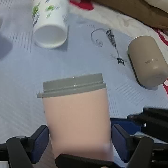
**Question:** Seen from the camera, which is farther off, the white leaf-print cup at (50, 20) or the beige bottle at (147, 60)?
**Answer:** the beige bottle

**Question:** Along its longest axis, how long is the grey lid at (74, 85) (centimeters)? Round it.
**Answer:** about 5cm

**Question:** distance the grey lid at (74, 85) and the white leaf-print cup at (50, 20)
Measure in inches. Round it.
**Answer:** about 6in

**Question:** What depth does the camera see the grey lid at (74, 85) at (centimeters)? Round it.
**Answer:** about 14cm

